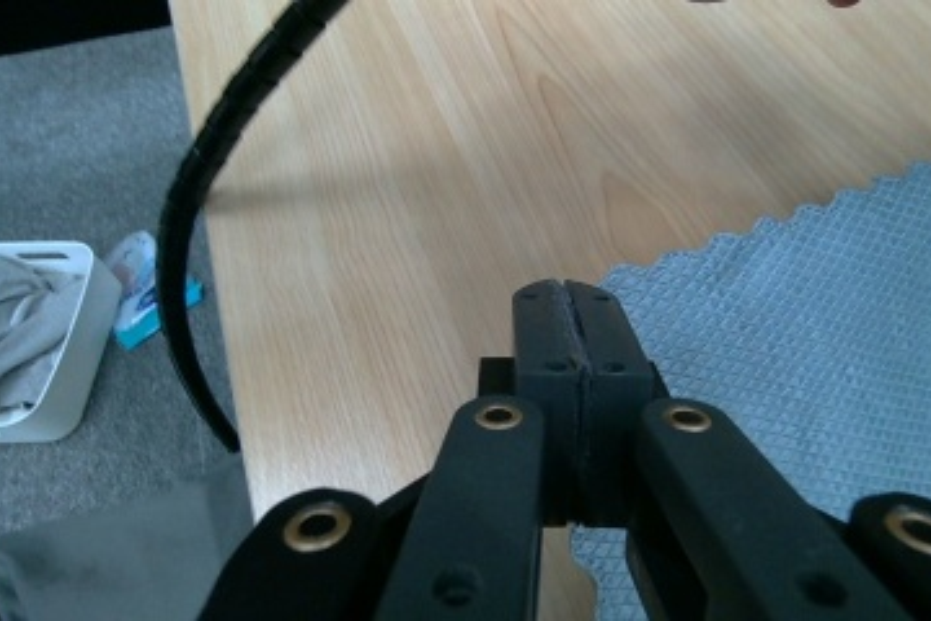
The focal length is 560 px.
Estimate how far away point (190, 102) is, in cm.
22.1
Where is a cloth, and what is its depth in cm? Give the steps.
Pixel: (21, 298)
Opposite edges: (24, 265), (24, 404)
Apparent span = 404 - 265 = 139 px
True span ≈ 19.6 cm
Depth = focal length * true span / apparent span = 560 * 19.6 / 139 = 79.0 cm
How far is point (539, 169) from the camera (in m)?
0.21
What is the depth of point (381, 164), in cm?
20.8
